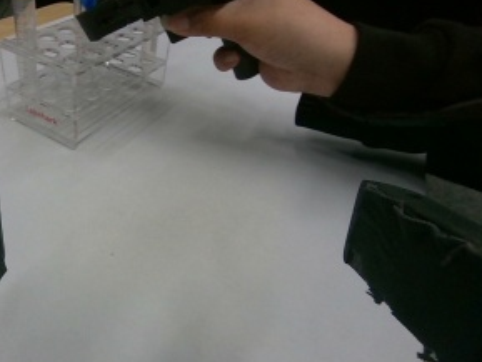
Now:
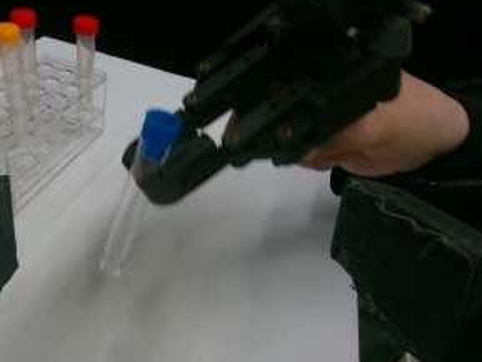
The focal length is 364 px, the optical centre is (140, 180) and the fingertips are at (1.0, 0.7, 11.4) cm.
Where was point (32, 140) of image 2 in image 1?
[97, 77]
